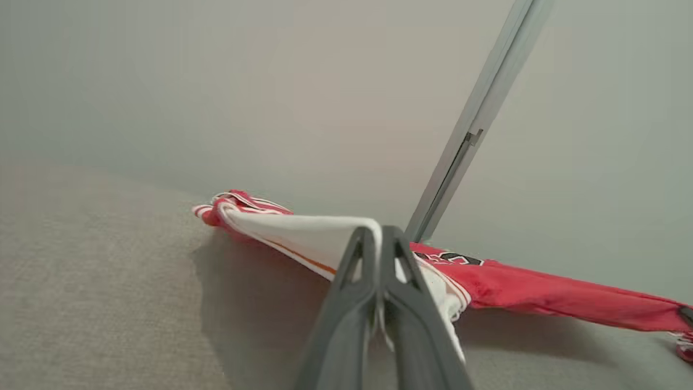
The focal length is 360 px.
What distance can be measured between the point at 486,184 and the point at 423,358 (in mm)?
729

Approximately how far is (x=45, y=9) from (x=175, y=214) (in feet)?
1.47

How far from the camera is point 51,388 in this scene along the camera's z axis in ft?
0.55

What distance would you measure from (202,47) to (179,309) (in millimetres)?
476

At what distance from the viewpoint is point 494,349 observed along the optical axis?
284mm

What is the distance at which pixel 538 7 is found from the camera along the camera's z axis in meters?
0.59

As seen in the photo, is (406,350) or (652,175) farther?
(652,175)

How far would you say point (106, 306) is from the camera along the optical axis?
0.22m

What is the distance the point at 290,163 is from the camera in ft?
2.21

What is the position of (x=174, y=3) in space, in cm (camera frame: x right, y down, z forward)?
(-25.1, -28.0, 55.5)

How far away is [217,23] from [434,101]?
0.38 m

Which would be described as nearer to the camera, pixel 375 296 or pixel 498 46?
pixel 375 296

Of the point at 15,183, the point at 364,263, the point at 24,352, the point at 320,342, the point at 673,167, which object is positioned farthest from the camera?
the point at 673,167

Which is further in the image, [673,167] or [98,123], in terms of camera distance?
[673,167]

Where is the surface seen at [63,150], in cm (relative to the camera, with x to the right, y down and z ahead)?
(-46.6, -7.3, 63.0)

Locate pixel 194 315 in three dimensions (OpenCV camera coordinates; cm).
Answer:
(-9.5, 7.6, 23.1)

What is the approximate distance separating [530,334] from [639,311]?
9.8cm

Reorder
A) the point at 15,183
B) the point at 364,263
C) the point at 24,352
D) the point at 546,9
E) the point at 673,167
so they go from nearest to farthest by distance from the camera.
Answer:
the point at 364,263 < the point at 24,352 < the point at 15,183 < the point at 546,9 < the point at 673,167

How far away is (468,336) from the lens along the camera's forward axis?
11.42 inches

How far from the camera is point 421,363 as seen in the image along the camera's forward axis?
62 millimetres

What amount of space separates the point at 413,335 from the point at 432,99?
0.63 meters

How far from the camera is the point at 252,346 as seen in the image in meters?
0.22

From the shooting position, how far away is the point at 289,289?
0.918 ft
